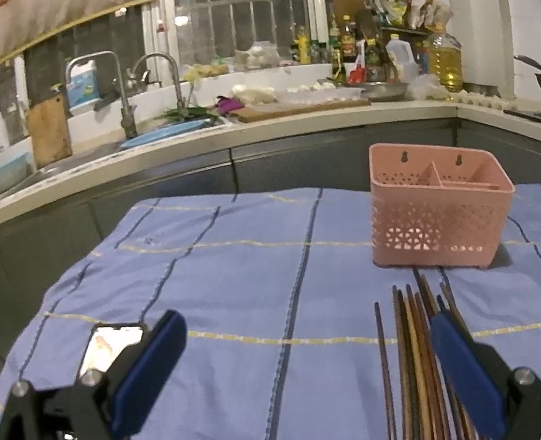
Operator: How far off is the blue checked cloth located at (230, 296) from whoever took this picture?
Robot: 31.2 cm
Operator: What's the camera's distance to the phone located at (110, 346)?
Robot: 25.6 cm
Operator: how far away is the pink perforated utensil basket located at (438, 213) from the camera in this shot
Robot: 27.2 cm
Operator: What's the distance from my viewpoint to the spot at (502, 320)?
Robot: 21.6 cm
Operator: How far away from the viewer does the spot at (427, 212) sit?
Robot: 27.5 cm
Operator: depth from camera for the spot at (380, 131)
Robot: 76.9 cm
Operator: How much distance separates the camera from the spot at (233, 225)?
Robot: 45.1 cm
Operator: Estimate depth: the spot at (92, 81).
Robot: 94.0 cm
